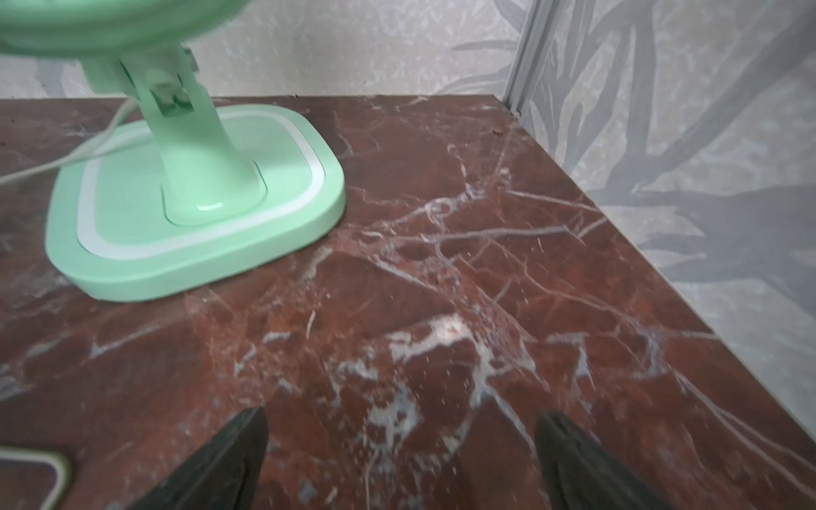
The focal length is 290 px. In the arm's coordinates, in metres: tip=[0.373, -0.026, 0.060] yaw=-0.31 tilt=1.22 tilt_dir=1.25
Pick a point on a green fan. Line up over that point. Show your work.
Green fan: at (194, 211)
Going straight down, the gripper lands at: (394, 457)
Offset right in the picture ≈ -0.136 m
Offset up in the picture ≈ 0.120 m
Picture right, in the arm's axes = (cos(yaw), sin(yaw)) = (cos(-0.31), sin(-0.31)) = (0.952, -0.305)
Picture up, in the arm's axes = (-sin(yaw), cos(yaw)) = (0.305, 0.952)
Move = offset right × picture right + offset up × picture up = -0.136 × (0.952, -0.305) + 0.120 × (0.305, 0.952) = (-0.093, 0.156) m
New position = tip + move = (0.373, -0.026) + (-0.093, 0.156) = (0.280, 0.130) m
Distance to move = √((-0.093)² + 0.156²) = 0.182 m
Lined up before moving (within 0.02 m)? 0.182 ≥ 0.02, so no
